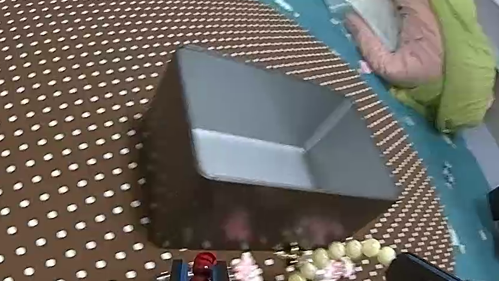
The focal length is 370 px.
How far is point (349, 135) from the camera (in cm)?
25.7
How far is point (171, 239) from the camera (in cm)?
19.9
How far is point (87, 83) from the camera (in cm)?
25.4
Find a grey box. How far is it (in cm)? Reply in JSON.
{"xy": [255, 157], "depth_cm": 27.7}
